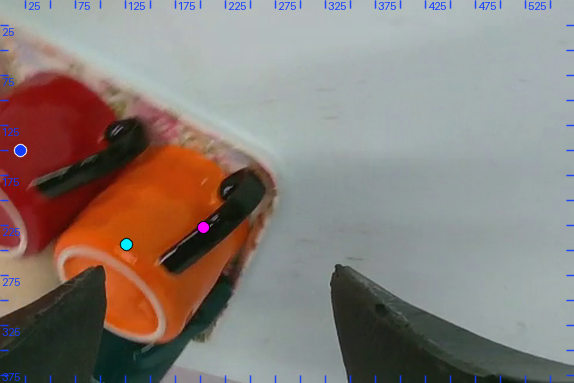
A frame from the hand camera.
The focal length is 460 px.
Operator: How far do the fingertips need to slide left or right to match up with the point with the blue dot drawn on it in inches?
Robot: Left by 4.1 inches.
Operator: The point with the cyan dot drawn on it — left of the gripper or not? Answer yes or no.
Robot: Yes.
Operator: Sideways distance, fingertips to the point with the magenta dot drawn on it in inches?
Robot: Left by 0.3 inches.
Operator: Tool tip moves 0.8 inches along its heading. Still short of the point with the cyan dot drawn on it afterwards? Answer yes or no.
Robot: Yes.
